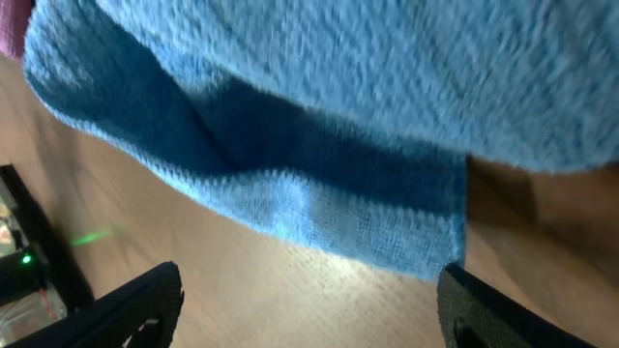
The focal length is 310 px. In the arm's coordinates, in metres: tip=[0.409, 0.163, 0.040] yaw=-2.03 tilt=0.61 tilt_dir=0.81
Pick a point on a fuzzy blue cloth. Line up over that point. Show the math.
Fuzzy blue cloth: pixel (353, 96)
Where the gripper would land: (371, 229)
Error right in the picture ≈ 0.011 m (as if seen from straight overhead; perspective puts the point's pixel left of the landing spot)
Error up in the picture ≈ 0.057 m
Picture right, in the arm's axes = (cos(yaw), sin(yaw)) = (cos(-2.03), sin(-2.03)) = (-0.443, -0.896)
Picture up, in the arm's axes = (-sin(yaw), cos(yaw)) = (0.896, -0.443)
Move = error right · picture right + error up · picture up = 0.011 · (-0.443, -0.896) + 0.057 · (0.896, -0.443) = (0.046, -0.035) m
Goal = tip + move = (0.409, 0.163) + (0.046, -0.035) = (0.455, 0.128) m
Length of the move = √(0.046² + (-0.035)²) = 0.058 m
Already lined up (within 0.02 m)? 0.058 ≥ 0.02, so no
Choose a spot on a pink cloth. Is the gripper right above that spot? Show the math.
Pink cloth: pixel (15, 24)
Where the gripper would land: (371, 229)
Error right in the picture ≈ -0.366 m
Error up in the picture ≈ 0.118 m
Picture right, in the arm's axes = (cos(yaw), sin(yaw)) = (cos(-2.03), sin(-2.03)) = (-0.443, -0.896)
Picture up, in the arm's axes = (-sin(yaw), cos(yaw)) = (0.896, -0.443)
Move = error right · picture right + error up · picture up = -0.366 · (-0.443, -0.896) + 0.118 · (0.896, -0.443) = (0.268, 0.276) m
Goal = tip + move = (0.409, 0.163) + (0.268, 0.276) = (0.677, 0.439) m
Length of the move = √(0.268² + 0.276²) = 0.385 m
Lined up (within 0.02 m)? 0.385 ≥ 0.02, so no
